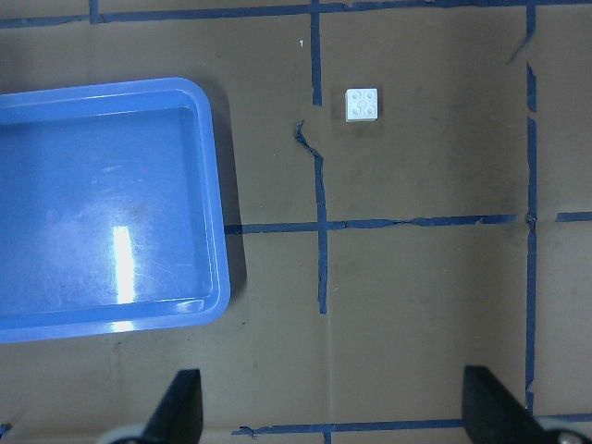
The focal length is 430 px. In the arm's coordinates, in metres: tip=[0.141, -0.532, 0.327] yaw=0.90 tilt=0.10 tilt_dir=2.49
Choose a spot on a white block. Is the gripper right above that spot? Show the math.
White block: pixel (361, 99)
Where the gripper would land: (310, 268)
Error right in the image ≈ 0.057 m
Error up in the image ≈ 0.182 m
Image right, in the arm's axes = (cos(yaw), sin(yaw)) = (cos(0.90), sin(0.90)) = (0.622, 0.783)
Image up, in the arm's axes = (-sin(yaw), cos(yaw)) = (-0.783, 0.622)
Move = error right * image right + error up * image up = 0.057 * (0.622, 0.783) + 0.182 * (-0.783, 0.622) = (-0.107, 0.158) m
Goal = tip + move = (0.141, -0.532) + (-0.107, 0.158) = (0.034, -0.374) m
Length of the move = sqrt((-0.107)^2 + 0.158^2) = 0.191 m
Lined up (within 0.02 m)? 0.191 >= 0.02, so no
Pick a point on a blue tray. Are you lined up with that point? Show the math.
Blue tray: pixel (112, 227)
Where the gripper would land: (310, 268)
Error right in the image ≈ -0.224 m
Error up in the image ≈ 0.054 m
Image right, in the arm's axes = (cos(yaw), sin(yaw)) = (cos(0.90), sin(0.90)) = (0.622, 0.783)
Image up, in the arm's axes = (-sin(yaw), cos(yaw)) = (-0.783, 0.622)
Move = error right * image right + error up * image up = -0.224 * (0.622, 0.783) + 0.054 * (-0.783, 0.622) = (-0.182, -0.142) m
Goal = tip + move = (0.141, -0.532) + (-0.182, -0.142) = (-0.041, -0.674) m
Length of the move = sqrt((-0.182)^2 + (-0.142)^2) = 0.231 m
Lined up (within 0.02 m)? 0.231 >= 0.02, so no
